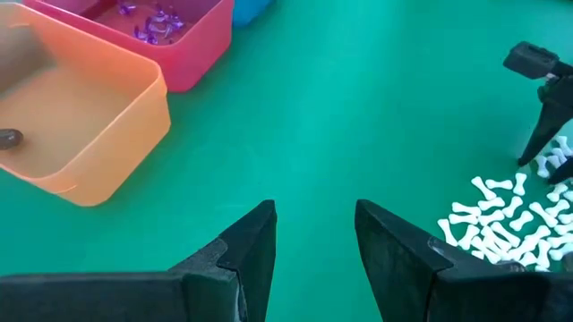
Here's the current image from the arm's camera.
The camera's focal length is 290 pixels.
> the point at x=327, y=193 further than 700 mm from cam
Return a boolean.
false
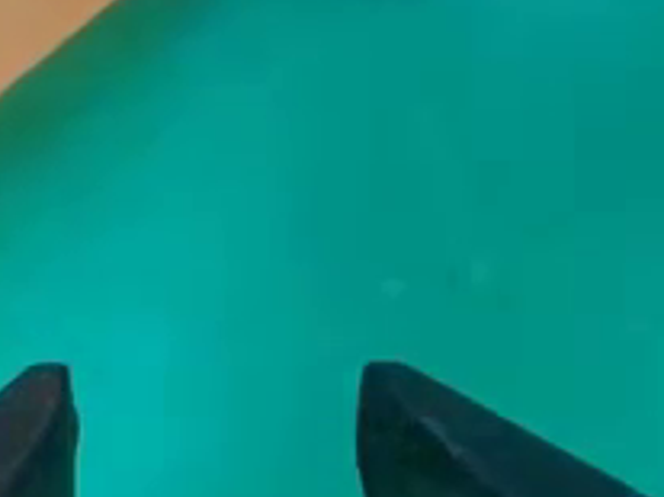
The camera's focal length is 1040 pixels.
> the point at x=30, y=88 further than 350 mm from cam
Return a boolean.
false
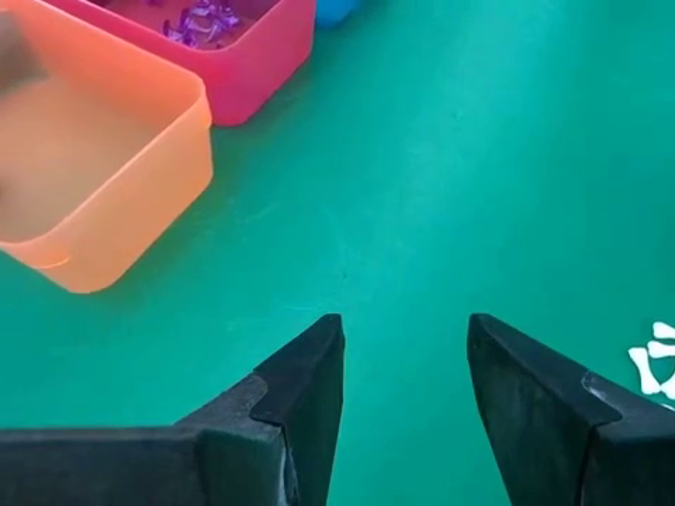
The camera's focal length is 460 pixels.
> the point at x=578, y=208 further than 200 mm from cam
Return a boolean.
true
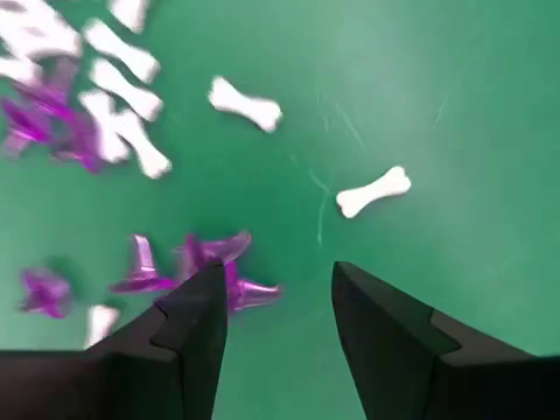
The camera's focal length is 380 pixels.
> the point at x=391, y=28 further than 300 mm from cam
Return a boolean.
false
